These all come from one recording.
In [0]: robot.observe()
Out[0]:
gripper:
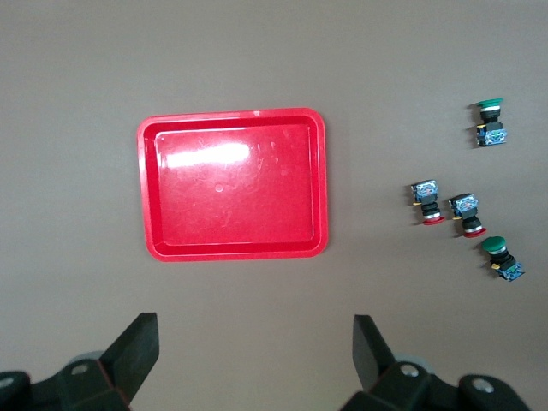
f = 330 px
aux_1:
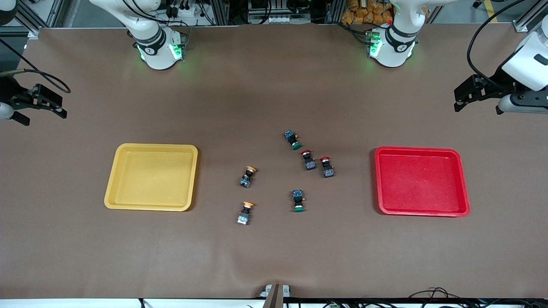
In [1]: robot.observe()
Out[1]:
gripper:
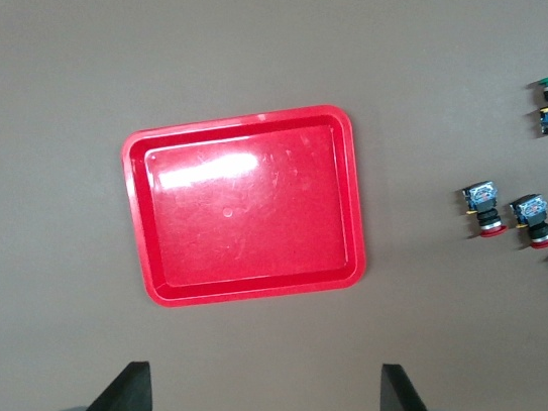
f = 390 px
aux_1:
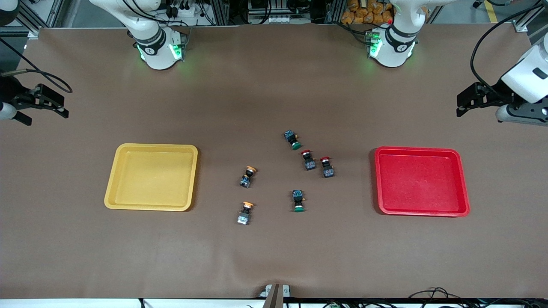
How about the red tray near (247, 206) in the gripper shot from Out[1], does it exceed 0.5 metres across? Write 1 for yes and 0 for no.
0
